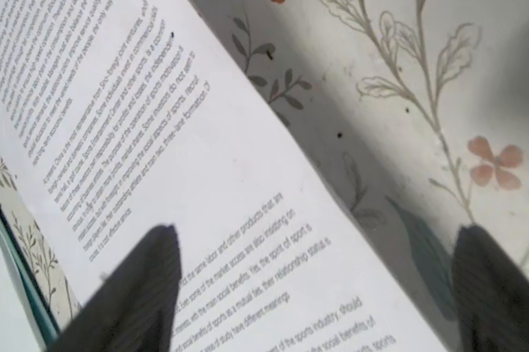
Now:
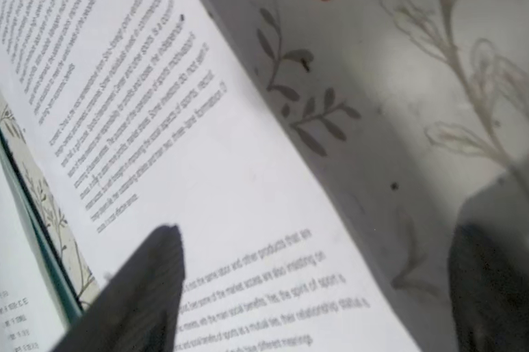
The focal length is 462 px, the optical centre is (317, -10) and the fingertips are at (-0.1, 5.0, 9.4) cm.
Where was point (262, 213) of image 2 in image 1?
[243, 188]
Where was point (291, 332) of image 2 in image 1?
[271, 296]
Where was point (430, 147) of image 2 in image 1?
[360, 98]
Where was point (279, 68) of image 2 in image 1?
[250, 62]
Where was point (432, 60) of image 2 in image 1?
[355, 33]
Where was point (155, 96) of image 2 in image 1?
[148, 110]
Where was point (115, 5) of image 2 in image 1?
[113, 37]
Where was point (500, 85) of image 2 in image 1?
[399, 41]
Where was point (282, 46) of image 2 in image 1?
[251, 44]
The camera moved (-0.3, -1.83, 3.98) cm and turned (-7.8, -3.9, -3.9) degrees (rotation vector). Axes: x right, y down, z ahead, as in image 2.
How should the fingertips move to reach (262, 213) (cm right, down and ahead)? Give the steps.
In image 1: (243, 188)
Lens distortion: small
Without the rotation = (243, 188) rotated by (7.8, 3.9, 3.9) degrees = (267, 112)
Shift in y = 112 - 213 = -101 px
Pixels from centre = 112 - (-10) = 122 px
Depth = (focal length * move down - pixels from centre * move ahead) / shift = (462 * (-1.83) - 122 * 3.98) / (-101) = (-845.46 - 485.56) / (-101) = -1331.02 / (-101) = 13.2 cm
Right of the camera ≈ -1.6 cm
Down from the camera ≈ 6.0 cm
From the fingertips = (right, down, depth) - fingertips = (-1.6, 6.0, 13.2) - (-0.1, 5.0, 9.4) = (-1.5, 1.0, 3.8) cm
Is that point where the fingertips would close? no
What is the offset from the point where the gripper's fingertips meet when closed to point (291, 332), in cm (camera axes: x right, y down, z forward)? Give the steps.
In image 1: (271, 296)
Lens distortion: small
Without the rotation = (271, 296) rotated by (7.8, 3.9, 3.9) degrees = (288, 209)
Shift in y = 209 - 332 = -123 px
Pixels from centre = 209 - (-10) = 219 px
Depth = (focal length * move down - pixels from centre * move ahead) / shift = (462 * (-1.83) - 219 * 3.98) / (-123) = (-845.46 - 871.62) / (-123) = -1717.08 / (-123) = 14.0 cm
Right of the camera ≈ -0.8 cm
Down from the camera ≈ 9.7 cm
From the fingertips = (right, down, depth) - fingertips = (-0.8, 9.7, 14.0) - (-0.1, 5.0, 9.4) = (-0.7, 4.7, 4.6) cm
Is that point where the fingertips would close? no
